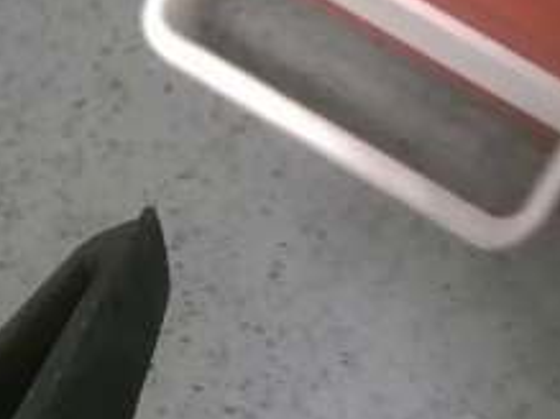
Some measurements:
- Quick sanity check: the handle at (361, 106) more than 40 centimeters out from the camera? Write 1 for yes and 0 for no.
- 0
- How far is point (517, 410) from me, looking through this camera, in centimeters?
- 28.8 centimeters
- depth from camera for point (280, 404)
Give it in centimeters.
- 30.0 centimeters
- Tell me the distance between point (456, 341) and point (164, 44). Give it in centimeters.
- 14.3 centimeters
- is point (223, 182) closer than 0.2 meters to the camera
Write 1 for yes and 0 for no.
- 0
